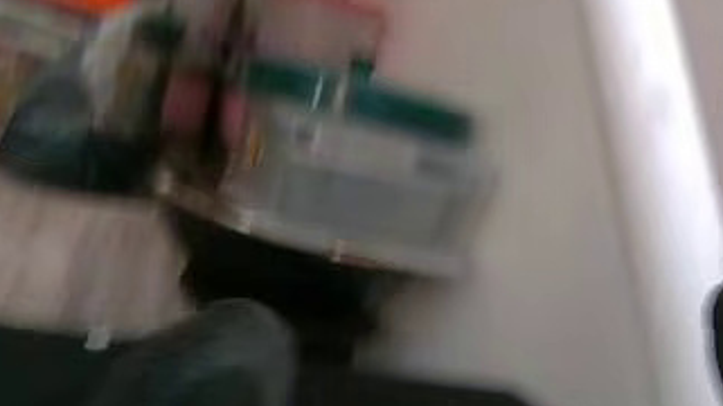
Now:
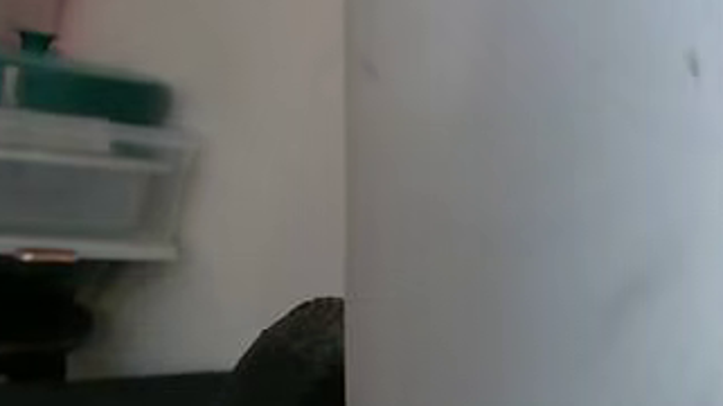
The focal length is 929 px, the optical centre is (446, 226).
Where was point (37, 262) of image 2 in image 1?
[342, 264]
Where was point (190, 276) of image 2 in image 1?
[473, 293]
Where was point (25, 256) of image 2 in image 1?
[335, 256]
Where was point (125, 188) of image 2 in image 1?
[423, 204]
